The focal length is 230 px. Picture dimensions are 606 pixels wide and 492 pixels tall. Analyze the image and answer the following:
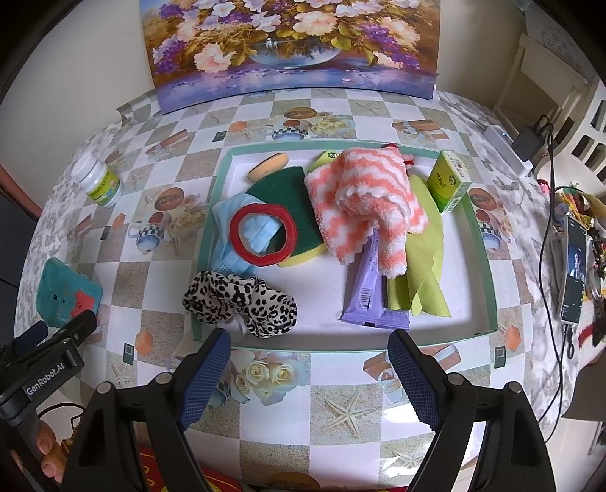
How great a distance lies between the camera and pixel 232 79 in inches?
13.20

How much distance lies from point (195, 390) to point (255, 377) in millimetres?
142

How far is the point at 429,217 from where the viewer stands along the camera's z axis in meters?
0.213

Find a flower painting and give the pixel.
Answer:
(288,45)

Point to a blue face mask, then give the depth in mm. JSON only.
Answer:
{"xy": [227, 246], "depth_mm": 201}

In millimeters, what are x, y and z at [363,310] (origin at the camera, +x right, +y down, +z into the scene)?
(52, 40, 207)

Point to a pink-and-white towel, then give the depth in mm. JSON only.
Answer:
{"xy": [364, 204], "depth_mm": 148}

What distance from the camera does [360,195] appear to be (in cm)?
14.5

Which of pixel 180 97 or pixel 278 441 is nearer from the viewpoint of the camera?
pixel 278 441

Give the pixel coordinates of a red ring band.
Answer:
(263, 237)

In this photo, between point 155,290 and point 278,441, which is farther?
point 155,290

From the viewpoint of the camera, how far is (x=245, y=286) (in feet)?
0.565

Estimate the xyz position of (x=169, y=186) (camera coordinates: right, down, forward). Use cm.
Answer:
(-20.3, -11.8, 28.6)

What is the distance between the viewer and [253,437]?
17.5 cm

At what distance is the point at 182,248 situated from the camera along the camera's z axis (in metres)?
0.250

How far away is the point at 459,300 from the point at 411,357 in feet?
0.568

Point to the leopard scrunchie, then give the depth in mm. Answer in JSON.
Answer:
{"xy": [242, 303], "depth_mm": 174}

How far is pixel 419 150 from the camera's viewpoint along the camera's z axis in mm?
251

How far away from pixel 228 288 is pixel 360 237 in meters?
0.112

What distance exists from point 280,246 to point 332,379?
0.131 m

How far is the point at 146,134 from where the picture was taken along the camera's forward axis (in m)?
0.354

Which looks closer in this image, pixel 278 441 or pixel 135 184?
pixel 278 441

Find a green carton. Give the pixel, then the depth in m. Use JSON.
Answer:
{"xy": [449, 182], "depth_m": 0.205}
